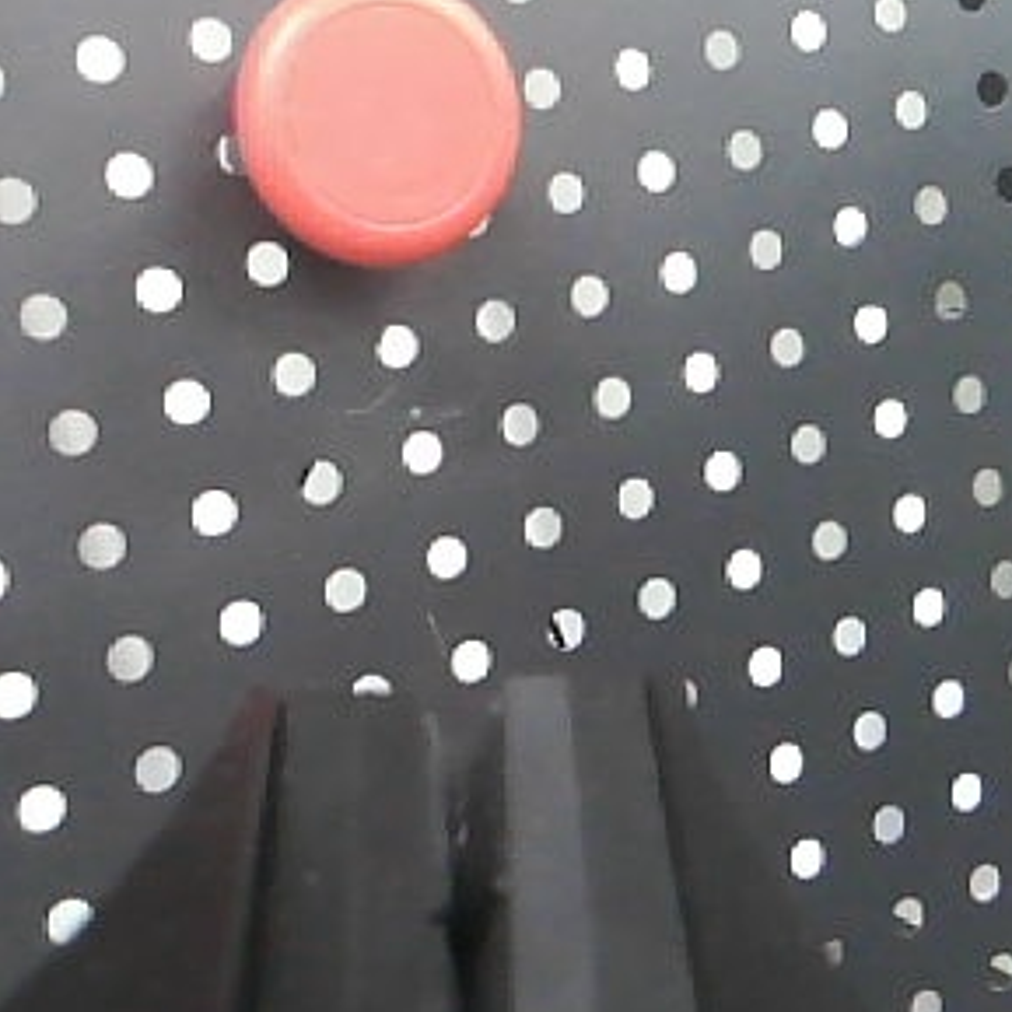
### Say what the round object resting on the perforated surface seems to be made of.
It seems to be made of plastic.

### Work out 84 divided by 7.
12

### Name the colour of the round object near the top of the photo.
Red

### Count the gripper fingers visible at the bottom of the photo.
Two

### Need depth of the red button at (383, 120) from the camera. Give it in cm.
23.2

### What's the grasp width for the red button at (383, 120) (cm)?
4.1

